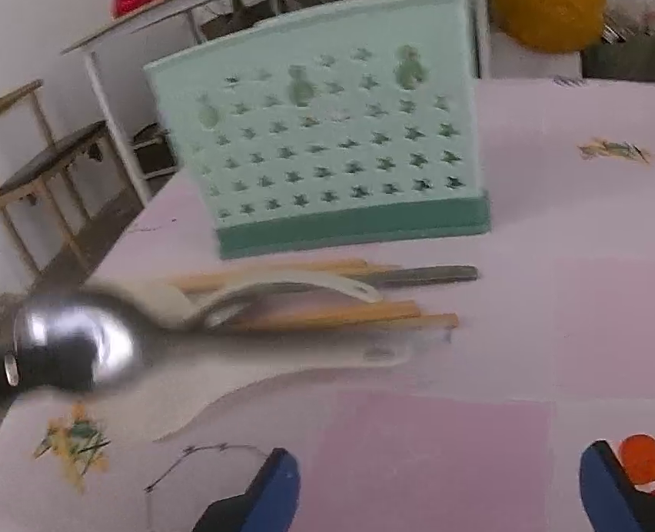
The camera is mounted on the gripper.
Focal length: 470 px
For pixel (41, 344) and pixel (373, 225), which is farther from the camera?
The farther one is pixel (373, 225).
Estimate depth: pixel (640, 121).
Roughly 36.6 centimeters from the viewpoint.
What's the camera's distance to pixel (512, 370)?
18.9 centimeters, roughly.
